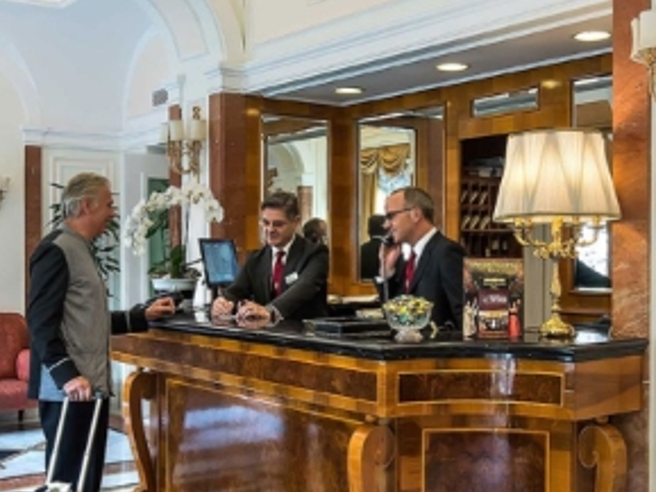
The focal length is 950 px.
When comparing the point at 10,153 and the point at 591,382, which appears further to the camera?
the point at 10,153

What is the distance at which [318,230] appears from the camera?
5884 mm

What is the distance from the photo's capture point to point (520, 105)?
5.38m

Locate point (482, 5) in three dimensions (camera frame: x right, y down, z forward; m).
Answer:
(0.71, -1.10, 4.35)

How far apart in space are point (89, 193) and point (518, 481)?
6.56 feet

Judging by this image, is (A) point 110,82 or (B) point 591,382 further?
(A) point 110,82

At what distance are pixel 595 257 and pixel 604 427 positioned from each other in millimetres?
1949

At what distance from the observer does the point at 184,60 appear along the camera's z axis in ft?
21.3

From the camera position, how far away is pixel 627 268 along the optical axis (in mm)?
3392

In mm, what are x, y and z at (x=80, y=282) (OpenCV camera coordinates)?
(-967, 144, 3783)

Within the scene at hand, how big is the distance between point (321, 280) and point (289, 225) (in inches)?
12.8

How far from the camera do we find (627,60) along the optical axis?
3.41 metres

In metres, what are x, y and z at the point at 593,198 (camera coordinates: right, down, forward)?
(0.93, -0.17, 3.29)

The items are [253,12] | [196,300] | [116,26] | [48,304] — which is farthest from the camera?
[116,26]

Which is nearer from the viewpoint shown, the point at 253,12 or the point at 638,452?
the point at 638,452

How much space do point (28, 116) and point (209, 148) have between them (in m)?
3.36

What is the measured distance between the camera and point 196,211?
637cm

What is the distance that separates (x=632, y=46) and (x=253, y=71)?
3.14 meters

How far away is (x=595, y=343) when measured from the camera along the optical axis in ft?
10.2

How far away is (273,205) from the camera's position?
4639 millimetres

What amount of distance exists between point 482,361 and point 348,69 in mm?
2606

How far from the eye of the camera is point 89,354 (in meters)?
3.81

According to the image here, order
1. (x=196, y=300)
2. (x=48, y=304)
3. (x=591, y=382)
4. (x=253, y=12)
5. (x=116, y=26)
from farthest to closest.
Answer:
(x=116, y=26) > (x=253, y=12) > (x=196, y=300) > (x=48, y=304) > (x=591, y=382)
